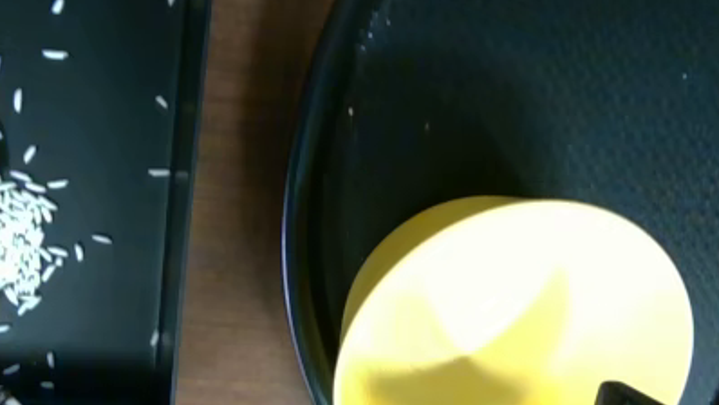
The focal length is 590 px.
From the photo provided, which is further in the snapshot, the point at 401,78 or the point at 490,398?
the point at 490,398

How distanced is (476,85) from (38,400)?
0.650 ft

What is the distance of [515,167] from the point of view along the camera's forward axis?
22.3 centimetres

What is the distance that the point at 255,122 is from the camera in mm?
202

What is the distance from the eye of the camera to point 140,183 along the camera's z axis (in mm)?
196

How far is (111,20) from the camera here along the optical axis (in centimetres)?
18.0

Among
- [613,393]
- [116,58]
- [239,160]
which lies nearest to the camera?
[613,393]

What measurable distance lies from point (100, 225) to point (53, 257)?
21mm

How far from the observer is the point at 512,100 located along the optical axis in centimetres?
21.5

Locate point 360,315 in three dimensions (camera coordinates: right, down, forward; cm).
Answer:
(0.0, 3.5, 18.3)

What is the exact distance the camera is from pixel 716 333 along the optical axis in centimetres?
26.4

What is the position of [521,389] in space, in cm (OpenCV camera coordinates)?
(6.2, 7.3, 23.3)

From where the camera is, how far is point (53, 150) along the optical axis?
0.613 feet

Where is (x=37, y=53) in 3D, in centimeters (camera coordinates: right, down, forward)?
(-10.3, -4.7, 17.8)

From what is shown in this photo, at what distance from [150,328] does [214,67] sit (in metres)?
0.10

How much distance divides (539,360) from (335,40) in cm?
14.6

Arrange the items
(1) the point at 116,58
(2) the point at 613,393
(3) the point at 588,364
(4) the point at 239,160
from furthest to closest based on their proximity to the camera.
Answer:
(3) the point at 588,364 → (4) the point at 239,160 → (1) the point at 116,58 → (2) the point at 613,393

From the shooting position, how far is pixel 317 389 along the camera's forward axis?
0.21 metres

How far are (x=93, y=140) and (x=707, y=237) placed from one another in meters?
0.24

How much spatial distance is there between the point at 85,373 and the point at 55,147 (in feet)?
0.28

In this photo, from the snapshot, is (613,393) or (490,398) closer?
(613,393)

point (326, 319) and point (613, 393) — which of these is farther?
point (326, 319)

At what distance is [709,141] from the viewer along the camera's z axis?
0.24m
